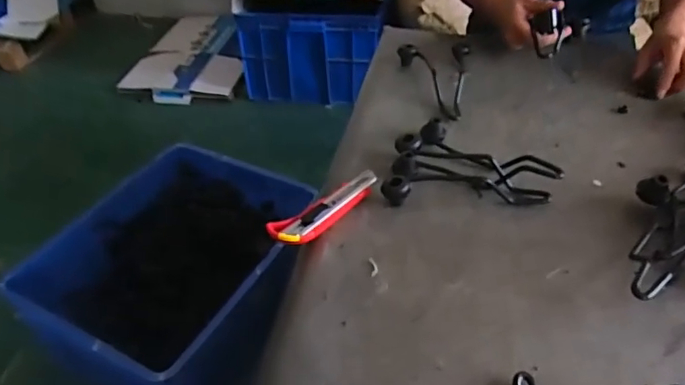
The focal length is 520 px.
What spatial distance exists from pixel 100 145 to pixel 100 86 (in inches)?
18.51

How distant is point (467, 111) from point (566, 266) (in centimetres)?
29.6

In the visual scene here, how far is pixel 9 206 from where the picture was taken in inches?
64.41

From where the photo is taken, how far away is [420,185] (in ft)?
2.14

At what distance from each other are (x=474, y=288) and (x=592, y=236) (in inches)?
6.31

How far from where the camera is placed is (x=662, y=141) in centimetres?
71.5

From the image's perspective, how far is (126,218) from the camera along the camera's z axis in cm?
129.6

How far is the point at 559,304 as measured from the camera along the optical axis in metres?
0.52

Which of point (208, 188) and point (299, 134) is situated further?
point (299, 134)

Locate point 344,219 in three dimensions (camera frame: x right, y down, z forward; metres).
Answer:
(0.003, 0.032, 0.607)

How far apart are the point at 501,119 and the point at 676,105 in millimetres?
265

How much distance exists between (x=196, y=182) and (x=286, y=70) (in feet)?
2.87

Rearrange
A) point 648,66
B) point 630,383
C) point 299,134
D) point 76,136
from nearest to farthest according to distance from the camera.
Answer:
point 630,383
point 648,66
point 299,134
point 76,136

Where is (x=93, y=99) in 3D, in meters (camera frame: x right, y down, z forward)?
(-1.141, -0.428, 2.384)

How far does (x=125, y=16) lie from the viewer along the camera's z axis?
262.0 cm

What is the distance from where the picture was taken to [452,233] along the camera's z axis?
596 millimetres

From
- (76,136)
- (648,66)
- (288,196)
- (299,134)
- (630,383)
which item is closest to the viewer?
(630,383)

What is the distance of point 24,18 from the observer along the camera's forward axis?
2.40 m

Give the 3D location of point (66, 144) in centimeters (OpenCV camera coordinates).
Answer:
(-111.3, -19.3, 210.3)

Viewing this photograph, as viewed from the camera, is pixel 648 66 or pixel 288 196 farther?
pixel 288 196

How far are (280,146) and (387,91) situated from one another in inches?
31.41

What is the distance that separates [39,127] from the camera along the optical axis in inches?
84.96
